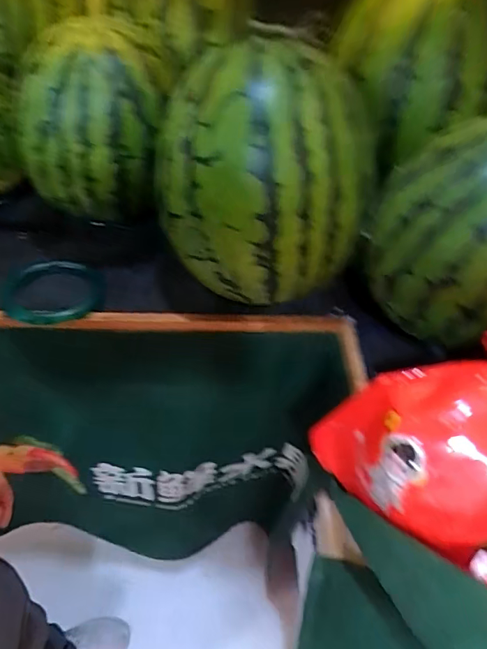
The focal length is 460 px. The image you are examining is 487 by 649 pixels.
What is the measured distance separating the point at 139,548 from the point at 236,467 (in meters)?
0.581

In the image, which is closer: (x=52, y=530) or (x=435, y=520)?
(x=435, y=520)

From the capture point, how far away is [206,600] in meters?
1.288

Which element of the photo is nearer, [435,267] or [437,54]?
[435,267]

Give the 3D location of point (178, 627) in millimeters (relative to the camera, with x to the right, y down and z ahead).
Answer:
(-180, 835, 1258)

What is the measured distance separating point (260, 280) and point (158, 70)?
1.040ft

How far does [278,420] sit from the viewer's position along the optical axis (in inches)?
33.99

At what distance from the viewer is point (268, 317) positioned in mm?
676

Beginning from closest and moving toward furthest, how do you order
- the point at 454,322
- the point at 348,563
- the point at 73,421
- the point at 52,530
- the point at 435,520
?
the point at 435,520 < the point at 348,563 < the point at 454,322 < the point at 73,421 < the point at 52,530

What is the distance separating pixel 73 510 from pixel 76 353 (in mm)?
836

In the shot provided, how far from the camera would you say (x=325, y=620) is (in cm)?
42.9

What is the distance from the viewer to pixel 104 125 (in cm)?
57.9

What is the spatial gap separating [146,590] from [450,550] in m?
1.194

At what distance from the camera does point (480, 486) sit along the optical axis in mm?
365

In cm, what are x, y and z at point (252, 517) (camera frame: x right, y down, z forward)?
(2.7, 55.9, 132.1)

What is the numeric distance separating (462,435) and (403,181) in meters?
0.285

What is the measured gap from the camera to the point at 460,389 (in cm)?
39.4

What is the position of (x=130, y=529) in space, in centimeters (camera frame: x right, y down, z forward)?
(-33.6, 60.8, 135.2)

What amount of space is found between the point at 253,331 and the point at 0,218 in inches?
18.63

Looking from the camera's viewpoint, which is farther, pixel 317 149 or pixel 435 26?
pixel 435 26

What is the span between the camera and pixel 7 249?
748mm

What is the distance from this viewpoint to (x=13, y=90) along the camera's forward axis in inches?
26.18

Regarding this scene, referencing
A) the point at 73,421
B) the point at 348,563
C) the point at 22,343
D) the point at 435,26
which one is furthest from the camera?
the point at 73,421
